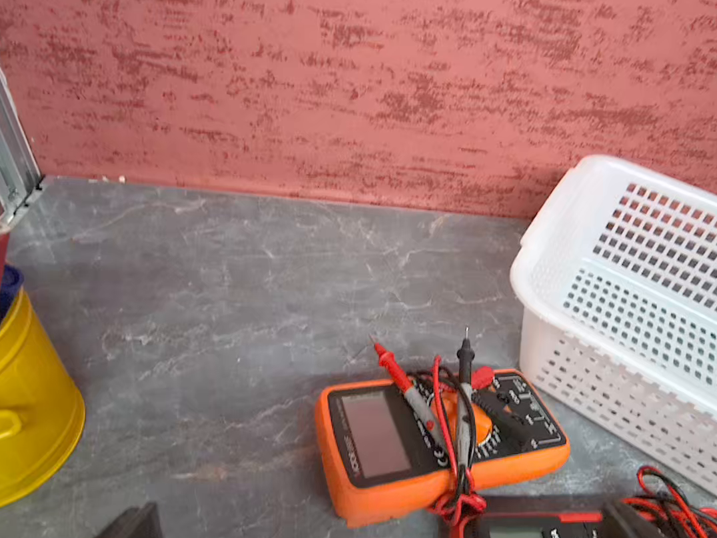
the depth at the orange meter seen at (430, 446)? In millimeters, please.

281

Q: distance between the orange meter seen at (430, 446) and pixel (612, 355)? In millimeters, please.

124

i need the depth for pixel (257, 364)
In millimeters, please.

364

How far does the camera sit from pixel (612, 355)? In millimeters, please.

271

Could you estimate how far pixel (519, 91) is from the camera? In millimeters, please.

478

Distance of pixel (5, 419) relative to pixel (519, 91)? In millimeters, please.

497

